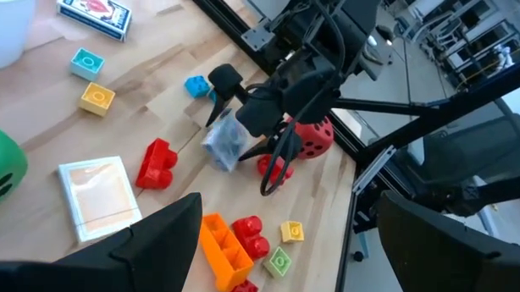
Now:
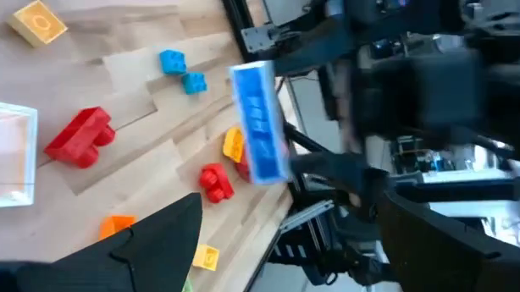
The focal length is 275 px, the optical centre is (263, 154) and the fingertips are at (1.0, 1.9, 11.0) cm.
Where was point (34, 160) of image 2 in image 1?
[131, 192]
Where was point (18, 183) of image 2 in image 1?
[128, 209]
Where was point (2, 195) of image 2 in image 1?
[121, 220]
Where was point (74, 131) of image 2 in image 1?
[148, 162]
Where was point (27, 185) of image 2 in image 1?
[134, 209]
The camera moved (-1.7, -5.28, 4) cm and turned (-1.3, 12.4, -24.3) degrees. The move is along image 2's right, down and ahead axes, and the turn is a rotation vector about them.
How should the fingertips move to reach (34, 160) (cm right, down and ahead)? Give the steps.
Match in image 1: (131, 192)
Lens distortion: small
With the camera's turn undone = (131, 192) rotated by (1.3, -12.4, 24.3) degrees = (46, 111)
Parallax in y = 111 - 160 = -49 px
Pixels from centre = 111 - 154 = -43 px
Depth = (focal length · move down - pixels from centre · move ahead) / parallax = (275 · (-5.28) - (-43) · 4) / (-49) = (-1452 - (-172)) / (-49) = -1280 / (-49) = 26.1 cm
Right of the camera ≈ -22.0 cm
Down from the camera ≈ 0.5 cm
From the fingertips = (right, down, depth) - fingertips = (-22.0, 0.5, 26.1) - (1.0, 1.9, 11.0) = (-23.0, -1.4, 15.1) cm
Would the fingertips close on that exact spot? no
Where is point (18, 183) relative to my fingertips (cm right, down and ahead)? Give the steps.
Match in image 1: (128, 209)
Lens distortion: small
With the camera's turn undone = (128, 209) rotated by (1.3, -12.4, 24.3) degrees = (34, 127)
Parallax in y = 127 - 183 = -56 px
Pixels from centre = 127 - 154 = -27 px
Depth = (focal length · move down - pixels from centre · move ahead) / parallax = (275 · (-5.28) - (-27) · 4) / (-56) = (-1452 - (-108)) / (-56) = -1344 / (-56) = 24.0 cm
Right of the camera ≈ -21.7 cm
Down from the camera ≈ 2.5 cm
From the fingertips = (right, down, depth) - fingertips = (-21.7, 2.5, 24.0) - (1.0, 1.9, 11.0) = (-22.7, 0.6, 13.0) cm
Would the fingertips close on that exact spot? no
